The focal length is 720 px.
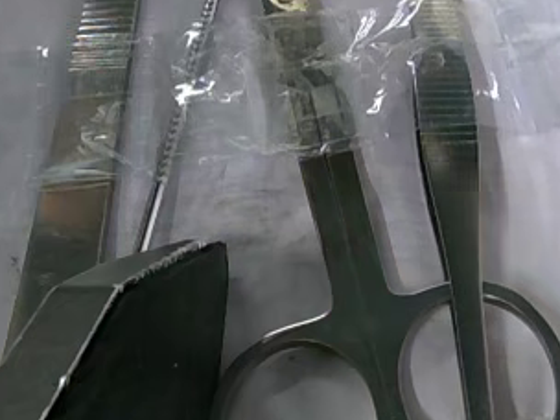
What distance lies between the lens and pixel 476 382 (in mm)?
92

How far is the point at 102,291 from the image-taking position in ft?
0.246

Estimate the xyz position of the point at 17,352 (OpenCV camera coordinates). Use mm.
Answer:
(-23, 13, 67)

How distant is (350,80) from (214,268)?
1.72 inches

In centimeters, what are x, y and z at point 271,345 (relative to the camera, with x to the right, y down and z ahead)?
(-0.1, 1.9, 10.1)

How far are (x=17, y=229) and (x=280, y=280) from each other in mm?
43

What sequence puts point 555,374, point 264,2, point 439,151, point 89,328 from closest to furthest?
point 89,328, point 555,374, point 439,151, point 264,2

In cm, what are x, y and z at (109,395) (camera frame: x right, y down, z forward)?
(-1.5, 1.7, 6.8)

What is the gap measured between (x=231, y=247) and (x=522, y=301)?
4.3 cm

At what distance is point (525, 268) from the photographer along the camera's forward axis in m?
0.100

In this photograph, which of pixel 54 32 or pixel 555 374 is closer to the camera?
pixel 555 374

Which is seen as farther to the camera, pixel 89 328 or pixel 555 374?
pixel 555 374

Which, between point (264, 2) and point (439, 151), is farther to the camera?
point (264, 2)

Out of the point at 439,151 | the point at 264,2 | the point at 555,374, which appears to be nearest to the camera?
the point at 555,374

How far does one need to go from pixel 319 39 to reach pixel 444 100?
0.027m

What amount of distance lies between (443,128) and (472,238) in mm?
21

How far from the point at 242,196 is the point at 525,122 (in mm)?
47

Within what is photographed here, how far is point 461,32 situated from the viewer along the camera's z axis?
12.7 centimetres

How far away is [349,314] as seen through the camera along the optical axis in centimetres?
10.1

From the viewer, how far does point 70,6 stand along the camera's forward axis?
14.6cm

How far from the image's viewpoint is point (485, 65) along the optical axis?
122mm

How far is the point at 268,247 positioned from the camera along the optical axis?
109mm

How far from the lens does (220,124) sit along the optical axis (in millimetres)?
123
